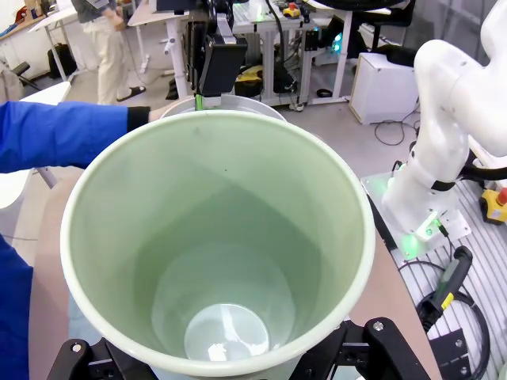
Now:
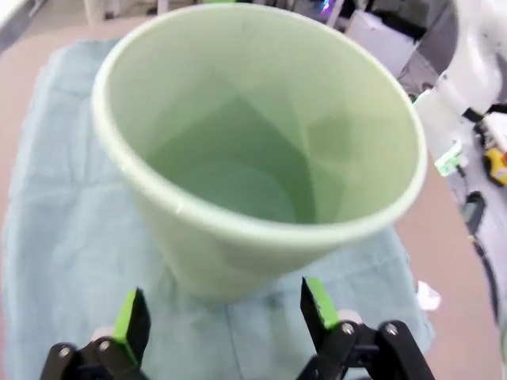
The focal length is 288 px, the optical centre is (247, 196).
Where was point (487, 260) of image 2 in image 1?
[477, 307]
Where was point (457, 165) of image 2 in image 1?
[440, 227]
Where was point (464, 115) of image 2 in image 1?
[433, 187]
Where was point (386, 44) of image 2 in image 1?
[396, 81]
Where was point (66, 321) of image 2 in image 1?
out of view
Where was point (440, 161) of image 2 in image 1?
[421, 227]
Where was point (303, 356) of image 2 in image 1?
out of view
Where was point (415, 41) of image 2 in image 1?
hidden
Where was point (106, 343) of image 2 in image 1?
on the gripper
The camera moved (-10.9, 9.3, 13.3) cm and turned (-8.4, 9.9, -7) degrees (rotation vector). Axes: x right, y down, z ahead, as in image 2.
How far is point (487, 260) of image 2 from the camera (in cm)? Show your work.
Same point in image 1: (477, 307)
Lens distortion: too large to triangulate
Depth ~ 43.9 cm
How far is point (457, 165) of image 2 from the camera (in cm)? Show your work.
Same point in image 1: (440, 227)
Lens distortion: too large to triangulate
Depth ~ 48.5 cm
